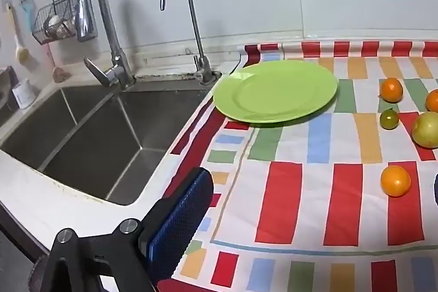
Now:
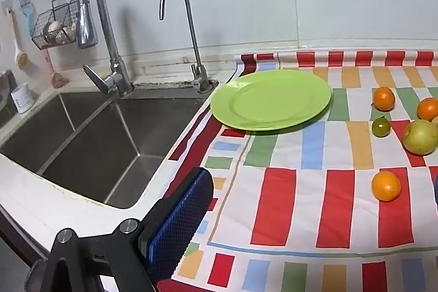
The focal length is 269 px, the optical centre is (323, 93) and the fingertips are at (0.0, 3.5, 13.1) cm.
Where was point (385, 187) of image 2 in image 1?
[394, 182]
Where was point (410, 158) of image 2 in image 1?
[419, 151]
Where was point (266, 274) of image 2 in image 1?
[271, 274]
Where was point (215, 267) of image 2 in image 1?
[218, 266]
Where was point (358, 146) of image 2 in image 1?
[366, 139]
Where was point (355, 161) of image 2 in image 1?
[363, 154]
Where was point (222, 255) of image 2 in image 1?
[225, 253]
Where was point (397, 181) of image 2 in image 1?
[406, 176]
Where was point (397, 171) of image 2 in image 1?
[407, 165]
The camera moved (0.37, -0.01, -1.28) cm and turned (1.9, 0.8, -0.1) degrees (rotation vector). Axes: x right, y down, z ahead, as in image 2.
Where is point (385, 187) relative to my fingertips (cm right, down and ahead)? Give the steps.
Match in image 1: (394, 182)
Lens distortion: small
With the camera's turn undone = (394, 182) rotated by (-1.9, -0.8, 0.1) degrees = (391, 192)
Shift in x = 391 - 385 = 6 px, too small to triangulate
Depth: about 28.1 cm
Right of the camera: about 6.9 cm
Down from the camera: about 10.4 cm
Offset = (right, down, depth) - fingertips = (6.9, 10.4, 28.1) - (0.0, 3.5, 13.1) = (6.9, 6.9, 15.0) cm
Is that point where the fingertips would close? no
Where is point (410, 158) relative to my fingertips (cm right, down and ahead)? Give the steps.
Match in image 1: (419, 151)
Lens distortion: small
With the camera's turn undone = (419, 151) rotated by (-1.9, -0.8, 0.1) degrees = (415, 160)
Shift in x = 415 - 410 = 5 px, too small to triangulate
Depth: about 35.0 cm
Right of the camera: about 11.9 cm
Down from the camera: about 9.0 cm
Offset = (right, down, depth) - fingertips = (11.9, 9.0, 35.0) - (0.0, 3.5, 13.1) = (11.9, 5.5, 21.9) cm
Is that point where the fingertips would close? no
